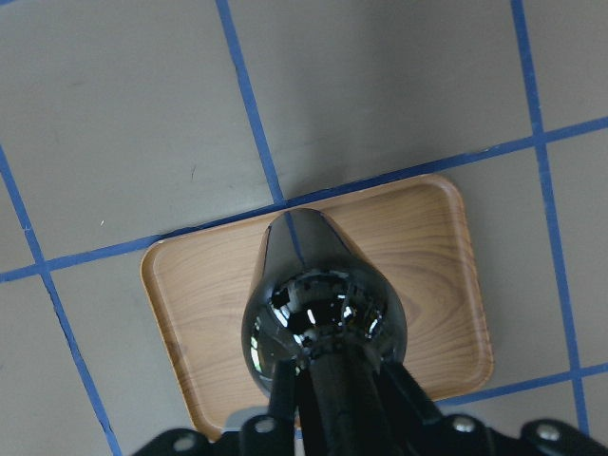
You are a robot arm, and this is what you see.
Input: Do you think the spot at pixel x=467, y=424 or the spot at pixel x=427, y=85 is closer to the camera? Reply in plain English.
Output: Between the spot at pixel x=467, y=424 and the spot at pixel x=427, y=85, the one that comes first in depth is the spot at pixel x=467, y=424.
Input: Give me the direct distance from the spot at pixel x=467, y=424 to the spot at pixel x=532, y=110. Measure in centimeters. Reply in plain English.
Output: Taking depth into account, the spot at pixel x=467, y=424 and the spot at pixel x=532, y=110 are 36.2 cm apart.
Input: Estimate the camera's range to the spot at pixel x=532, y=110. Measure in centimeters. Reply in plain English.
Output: Seen from the camera, the spot at pixel x=532, y=110 lies at a depth of 39.4 cm.
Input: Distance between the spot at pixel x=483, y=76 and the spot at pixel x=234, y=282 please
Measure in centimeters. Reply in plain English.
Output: The Euclidean distance from the spot at pixel x=483, y=76 to the spot at pixel x=234, y=282 measures 29.7 cm.
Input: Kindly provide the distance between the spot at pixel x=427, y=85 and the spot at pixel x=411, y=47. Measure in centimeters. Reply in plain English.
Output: Measured in 3D, the distance from the spot at pixel x=427, y=85 to the spot at pixel x=411, y=47 is 3.5 cm.
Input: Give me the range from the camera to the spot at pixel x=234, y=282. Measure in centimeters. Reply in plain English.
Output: Judging by eye, the spot at pixel x=234, y=282 is 43.1 cm from the camera.
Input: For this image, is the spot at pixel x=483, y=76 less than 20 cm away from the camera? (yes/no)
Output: No.
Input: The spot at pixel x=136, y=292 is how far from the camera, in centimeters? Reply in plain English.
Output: The spot at pixel x=136, y=292 appears at a camera distance of 43.6 cm.
